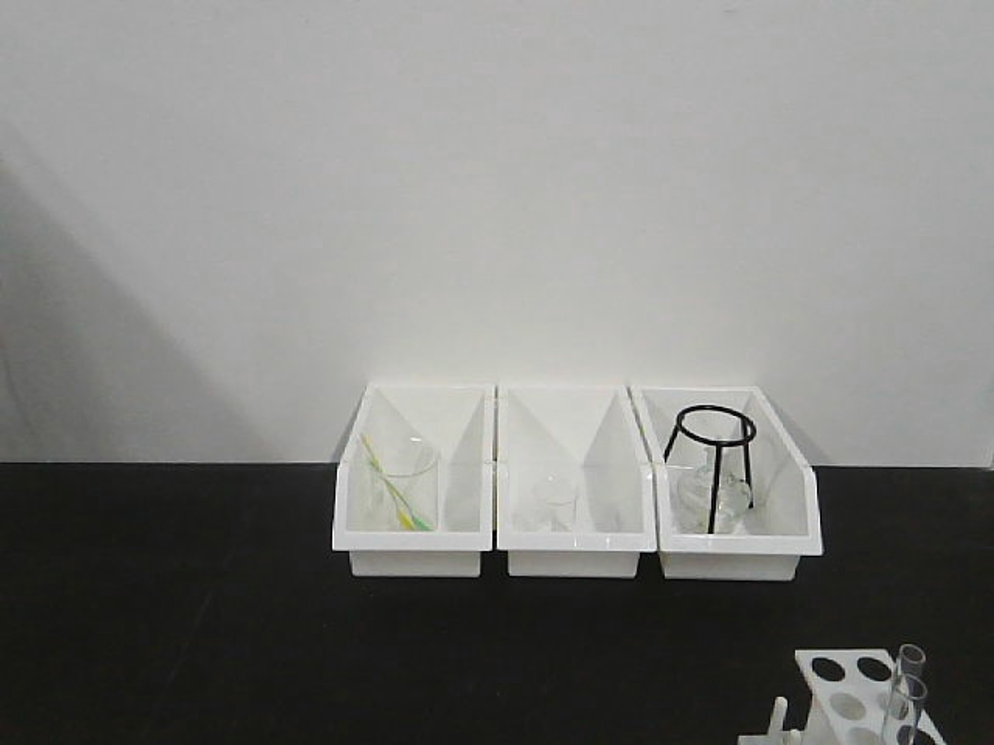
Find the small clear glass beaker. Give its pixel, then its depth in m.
(553, 505), 0.866 m
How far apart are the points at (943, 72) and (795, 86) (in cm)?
14.3
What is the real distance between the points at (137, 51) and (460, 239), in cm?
37.6
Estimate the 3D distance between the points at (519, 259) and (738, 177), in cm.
25.2
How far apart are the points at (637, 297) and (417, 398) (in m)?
0.28
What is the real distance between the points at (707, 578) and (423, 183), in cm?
50.8
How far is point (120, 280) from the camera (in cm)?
87.6
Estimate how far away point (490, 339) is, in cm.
90.2
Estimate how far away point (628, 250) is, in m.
0.85
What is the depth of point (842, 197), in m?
0.83
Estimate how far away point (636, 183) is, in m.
0.82
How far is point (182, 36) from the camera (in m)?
0.77
